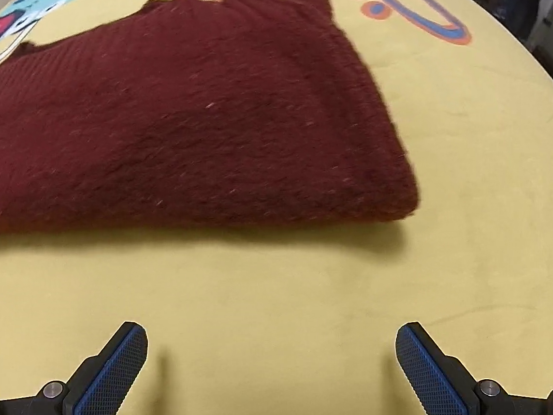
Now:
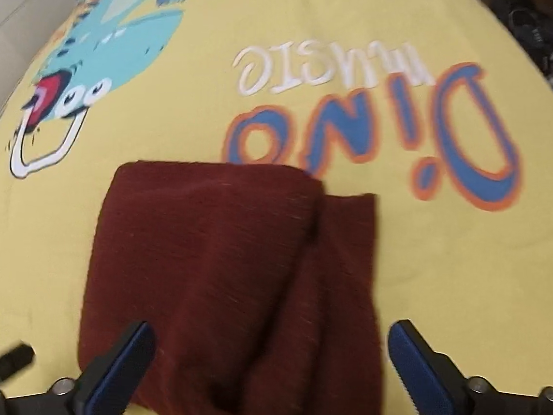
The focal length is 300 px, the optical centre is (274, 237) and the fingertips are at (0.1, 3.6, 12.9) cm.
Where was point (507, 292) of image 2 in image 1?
[489, 98]
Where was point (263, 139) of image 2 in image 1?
out of view
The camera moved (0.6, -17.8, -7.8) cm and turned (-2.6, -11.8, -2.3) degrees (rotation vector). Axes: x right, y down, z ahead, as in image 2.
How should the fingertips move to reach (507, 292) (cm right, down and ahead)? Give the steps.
Same point in image 1: (489, 98)
Lens distortion: too large to triangulate
Depth: about 22.2 cm
Right of the camera: about 22.7 cm
Down from the camera: about 5.4 cm
Offset = (right, down, depth) - fingertips = (22.7, 5.4, 22.2) - (0.1, 3.6, 12.9) = (22.6, 1.8, 9.3) cm
Would closing now pinch that exact spot? no
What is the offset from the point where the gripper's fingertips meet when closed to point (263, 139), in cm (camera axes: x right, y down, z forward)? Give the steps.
Same point in image 1: out of view, so can't triangulate
Depth: about 32.1 cm
Right of the camera: about -1.2 cm
Down from the camera: about -10.9 cm
Offset = (right, down, depth) - fingertips = (-1.2, -10.9, 32.1) - (0.1, 3.6, 12.9) = (-1.3, -14.5, 19.2) cm
Would closing now pinch that exact spot? no
